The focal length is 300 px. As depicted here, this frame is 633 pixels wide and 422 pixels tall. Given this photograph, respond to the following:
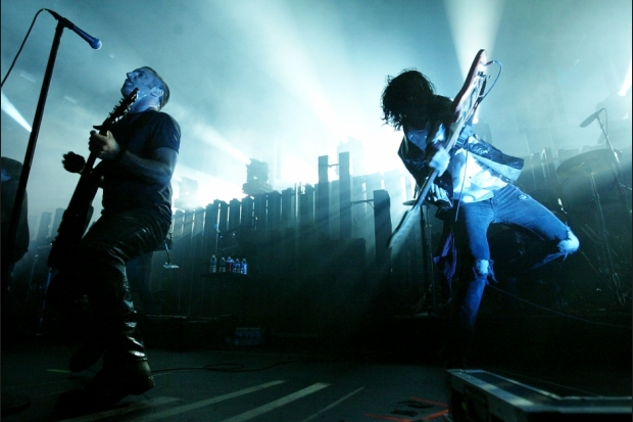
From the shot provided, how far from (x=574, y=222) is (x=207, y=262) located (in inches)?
367

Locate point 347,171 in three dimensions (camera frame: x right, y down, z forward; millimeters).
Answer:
(1051, -1344, 10289)

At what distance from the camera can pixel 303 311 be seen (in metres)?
8.05

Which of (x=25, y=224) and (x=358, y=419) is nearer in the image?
(x=358, y=419)

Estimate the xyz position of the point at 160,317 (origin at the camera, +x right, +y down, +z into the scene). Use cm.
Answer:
(-254, 173, 498)

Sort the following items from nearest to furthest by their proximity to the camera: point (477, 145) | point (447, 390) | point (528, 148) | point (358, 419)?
point (447, 390) → point (358, 419) → point (477, 145) → point (528, 148)

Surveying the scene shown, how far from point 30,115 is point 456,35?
11.3 m

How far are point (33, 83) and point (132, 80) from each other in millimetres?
8592

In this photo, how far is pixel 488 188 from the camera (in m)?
2.32

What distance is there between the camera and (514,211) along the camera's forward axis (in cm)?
235

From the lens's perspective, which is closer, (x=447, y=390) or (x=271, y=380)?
(x=447, y=390)

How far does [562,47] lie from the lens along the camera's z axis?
716 cm

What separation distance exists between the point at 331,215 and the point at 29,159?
8804 mm

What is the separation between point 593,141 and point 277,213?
33.7ft

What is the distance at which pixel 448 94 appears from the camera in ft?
26.8

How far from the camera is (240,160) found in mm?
14852

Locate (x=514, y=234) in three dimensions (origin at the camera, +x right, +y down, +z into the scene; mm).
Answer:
(3065, 364, 4730)

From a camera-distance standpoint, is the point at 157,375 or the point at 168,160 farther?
the point at 157,375

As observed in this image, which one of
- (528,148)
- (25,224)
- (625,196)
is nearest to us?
(25,224)

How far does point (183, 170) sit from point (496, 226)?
1290 cm

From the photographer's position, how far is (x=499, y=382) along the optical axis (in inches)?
30.3

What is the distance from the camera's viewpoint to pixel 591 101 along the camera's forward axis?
8.58 m

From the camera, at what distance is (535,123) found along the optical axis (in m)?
9.25
